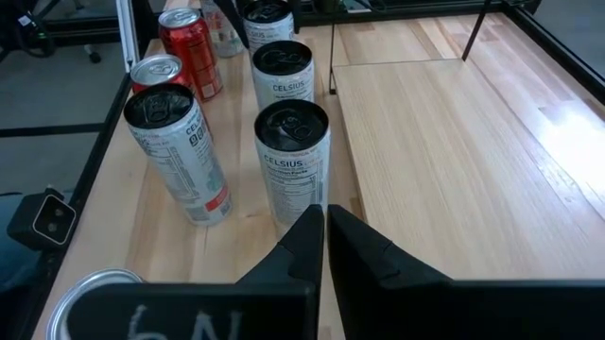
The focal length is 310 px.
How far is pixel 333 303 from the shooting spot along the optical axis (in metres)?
0.292

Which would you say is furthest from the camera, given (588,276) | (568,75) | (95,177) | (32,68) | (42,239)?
(32,68)

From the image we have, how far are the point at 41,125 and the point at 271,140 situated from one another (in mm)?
2132

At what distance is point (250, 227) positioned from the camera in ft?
1.129

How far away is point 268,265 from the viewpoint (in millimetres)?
64

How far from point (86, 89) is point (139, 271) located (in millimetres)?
2107

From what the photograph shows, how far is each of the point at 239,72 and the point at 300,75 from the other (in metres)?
0.290

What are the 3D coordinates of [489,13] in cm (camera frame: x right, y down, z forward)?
(39.0, -31.8, 62.8)

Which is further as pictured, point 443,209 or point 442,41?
point 442,41

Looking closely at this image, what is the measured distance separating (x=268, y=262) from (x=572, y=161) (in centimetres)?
47.8

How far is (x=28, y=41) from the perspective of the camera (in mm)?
602

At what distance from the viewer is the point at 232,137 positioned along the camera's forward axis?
0.431 m

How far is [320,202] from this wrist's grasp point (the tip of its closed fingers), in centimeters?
15.8

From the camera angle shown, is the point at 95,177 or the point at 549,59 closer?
the point at 95,177

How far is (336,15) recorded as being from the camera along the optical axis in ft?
2.000

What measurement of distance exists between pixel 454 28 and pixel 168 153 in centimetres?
59.8

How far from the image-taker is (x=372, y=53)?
551mm

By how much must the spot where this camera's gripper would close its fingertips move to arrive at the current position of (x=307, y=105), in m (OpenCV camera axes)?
(-0.005, -0.066, 0.126)

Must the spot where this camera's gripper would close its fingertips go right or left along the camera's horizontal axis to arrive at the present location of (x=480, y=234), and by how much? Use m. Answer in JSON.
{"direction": "right", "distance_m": 0.157}

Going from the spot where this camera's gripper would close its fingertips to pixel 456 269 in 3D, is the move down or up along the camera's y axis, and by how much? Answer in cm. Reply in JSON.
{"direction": "down", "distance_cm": 7.0}

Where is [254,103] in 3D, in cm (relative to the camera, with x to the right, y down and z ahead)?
(-7.1, -9.9, 47.4)

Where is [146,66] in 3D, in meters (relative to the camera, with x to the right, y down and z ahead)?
(-0.168, -0.110, 0.331)

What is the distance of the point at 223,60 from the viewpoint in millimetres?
550

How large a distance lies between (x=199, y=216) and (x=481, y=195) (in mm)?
293

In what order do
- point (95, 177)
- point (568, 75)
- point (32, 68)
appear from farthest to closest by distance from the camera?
point (32, 68)
point (568, 75)
point (95, 177)

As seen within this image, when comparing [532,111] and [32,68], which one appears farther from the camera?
[32,68]

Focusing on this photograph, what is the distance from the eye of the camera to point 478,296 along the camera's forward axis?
0.035 metres
